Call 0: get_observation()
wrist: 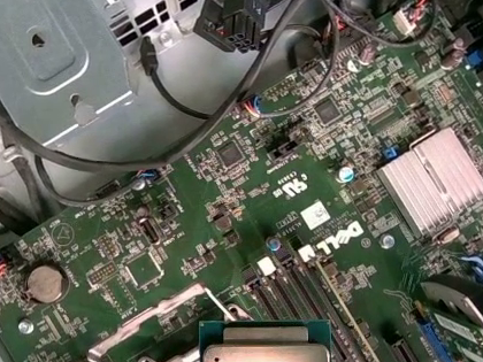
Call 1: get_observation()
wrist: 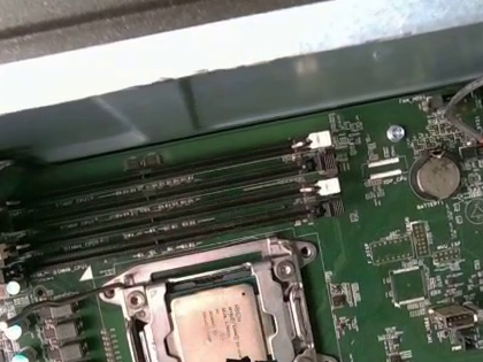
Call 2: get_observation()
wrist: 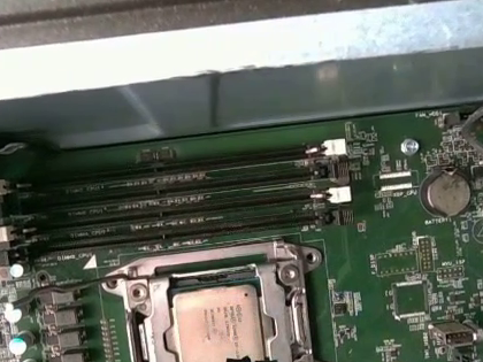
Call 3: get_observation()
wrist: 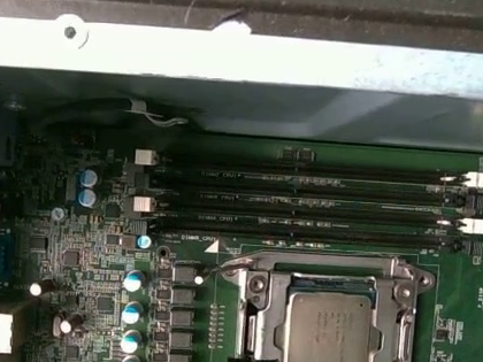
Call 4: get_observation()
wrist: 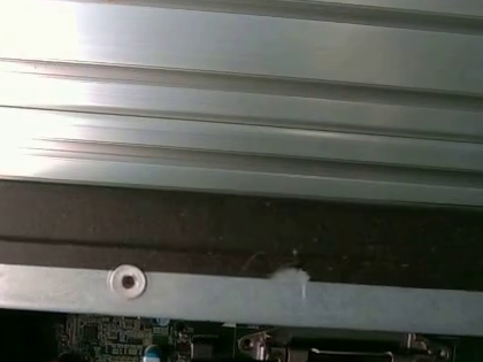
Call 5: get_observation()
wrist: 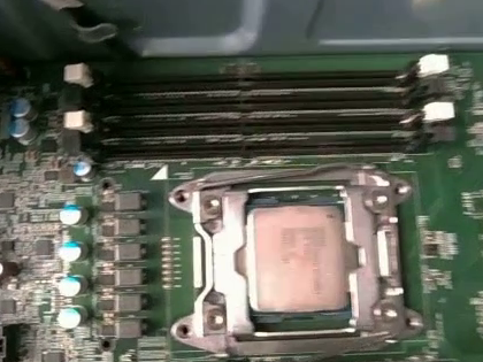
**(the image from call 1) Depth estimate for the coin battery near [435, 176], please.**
It's 8.3 in away.

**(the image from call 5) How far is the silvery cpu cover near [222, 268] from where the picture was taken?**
Close to 7.2 in.

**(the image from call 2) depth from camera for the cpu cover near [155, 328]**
It's roughly 7.9 in from the lens.

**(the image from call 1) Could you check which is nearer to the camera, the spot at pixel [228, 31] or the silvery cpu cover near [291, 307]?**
The spot at pixel [228, 31] is in front.

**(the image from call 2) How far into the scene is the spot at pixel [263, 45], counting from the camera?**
Maybe 2.6 in.

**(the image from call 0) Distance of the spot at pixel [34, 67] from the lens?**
6.7 in, roughly.

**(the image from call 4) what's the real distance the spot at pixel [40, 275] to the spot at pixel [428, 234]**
Roughly 2.2 in.

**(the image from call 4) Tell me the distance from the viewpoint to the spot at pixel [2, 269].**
Roughly 2.4 in from the viewpoint.

